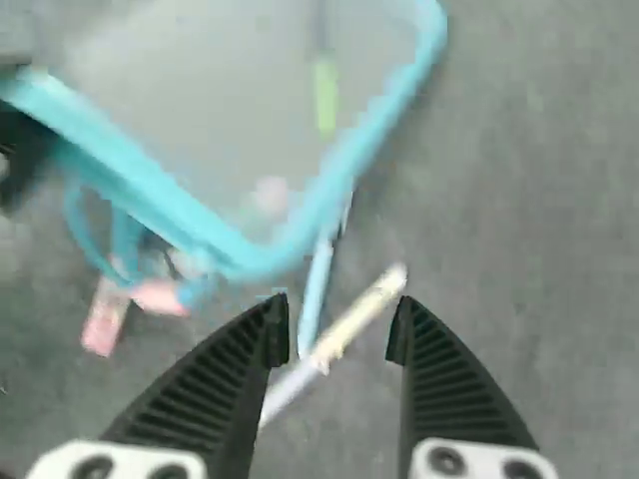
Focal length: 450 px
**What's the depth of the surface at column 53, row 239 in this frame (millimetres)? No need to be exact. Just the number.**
267

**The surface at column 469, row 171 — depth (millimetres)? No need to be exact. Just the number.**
289

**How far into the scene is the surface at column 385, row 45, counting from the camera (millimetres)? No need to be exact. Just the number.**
277

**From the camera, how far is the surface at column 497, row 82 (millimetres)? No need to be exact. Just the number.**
291

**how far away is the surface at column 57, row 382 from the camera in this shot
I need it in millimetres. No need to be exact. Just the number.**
272

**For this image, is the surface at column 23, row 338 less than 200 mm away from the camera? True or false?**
False.

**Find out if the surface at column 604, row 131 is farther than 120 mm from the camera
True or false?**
True.

